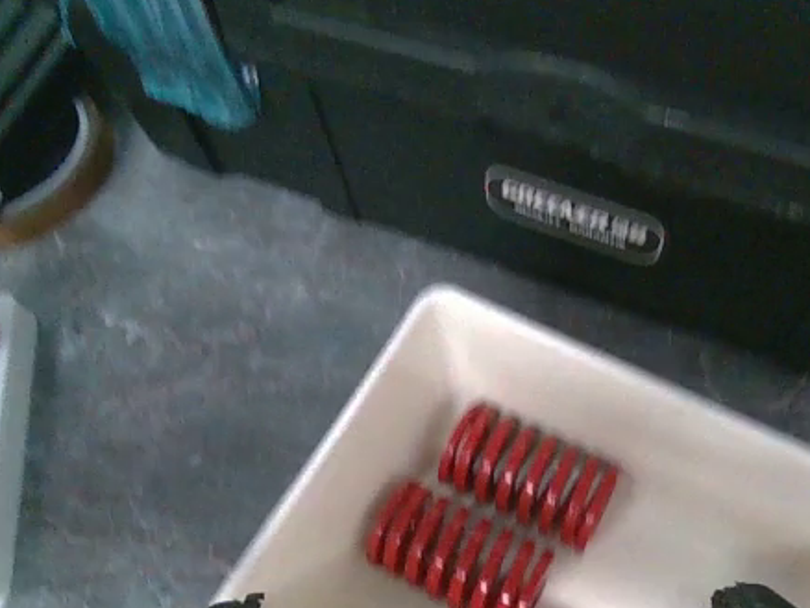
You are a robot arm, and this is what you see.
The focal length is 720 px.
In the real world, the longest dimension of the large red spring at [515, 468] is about 51 millimetres.
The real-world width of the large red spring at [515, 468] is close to 27 millimetres.
